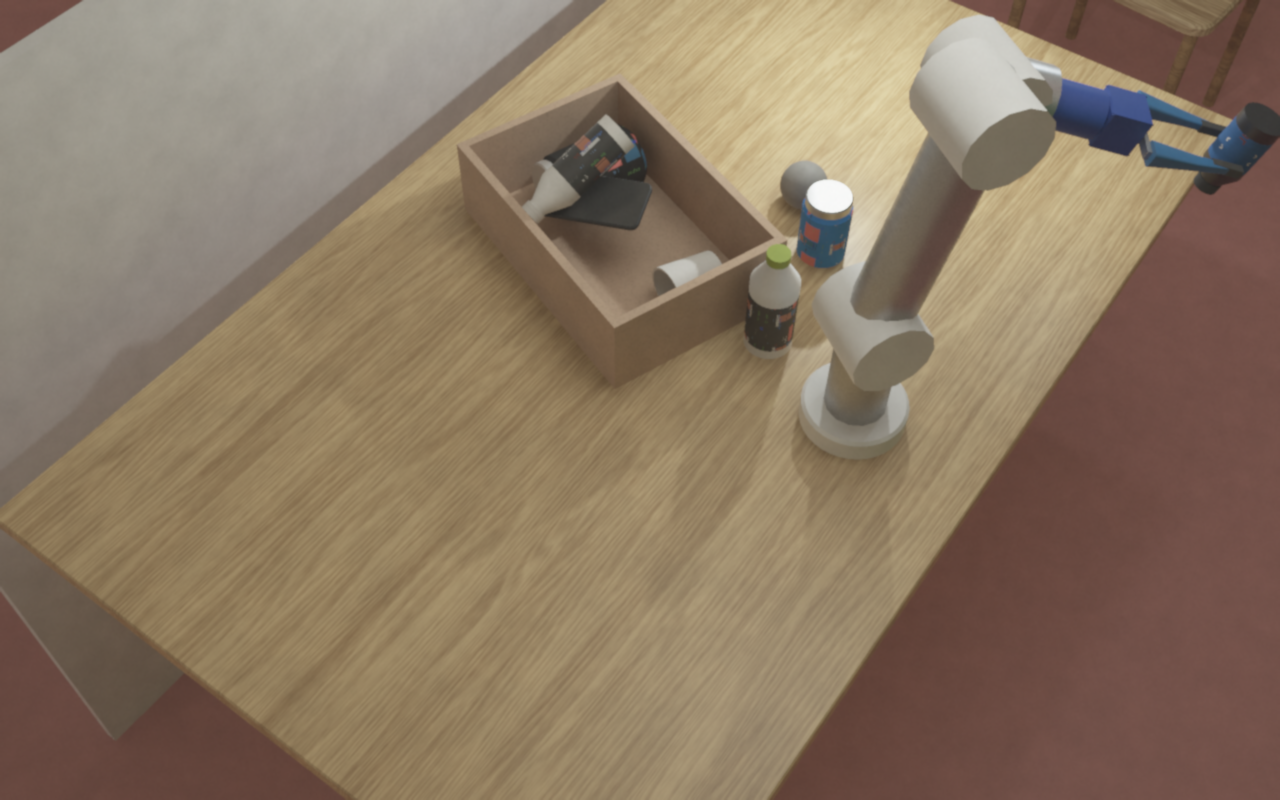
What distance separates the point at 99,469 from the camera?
1.641 meters

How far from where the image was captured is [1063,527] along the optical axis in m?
2.588

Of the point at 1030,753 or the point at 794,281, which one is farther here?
the point at 1030,753

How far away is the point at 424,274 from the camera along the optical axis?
6.016ft

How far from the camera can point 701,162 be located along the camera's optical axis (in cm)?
179.6

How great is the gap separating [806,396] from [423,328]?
1.653 feet

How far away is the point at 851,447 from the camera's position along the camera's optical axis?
1636 millimetres

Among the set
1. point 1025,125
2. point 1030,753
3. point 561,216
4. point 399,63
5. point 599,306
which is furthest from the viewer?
point 1030,753

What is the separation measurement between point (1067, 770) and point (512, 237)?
132.0cm

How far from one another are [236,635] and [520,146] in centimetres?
75.8

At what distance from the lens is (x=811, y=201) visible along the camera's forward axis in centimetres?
177.1

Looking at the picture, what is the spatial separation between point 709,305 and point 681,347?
69 mm

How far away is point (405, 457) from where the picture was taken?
1656 mm

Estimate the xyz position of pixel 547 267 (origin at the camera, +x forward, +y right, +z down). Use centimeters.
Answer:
(172.8, -11.7, -16.7)

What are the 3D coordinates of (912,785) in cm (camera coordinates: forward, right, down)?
(228.3, 45.5, 64.3)

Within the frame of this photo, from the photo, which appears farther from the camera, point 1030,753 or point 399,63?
point 1030,753

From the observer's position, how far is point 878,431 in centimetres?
164.2

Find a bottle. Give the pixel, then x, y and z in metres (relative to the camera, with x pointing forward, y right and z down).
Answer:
(579, 168), at (1.738, -0.077, -0.294)
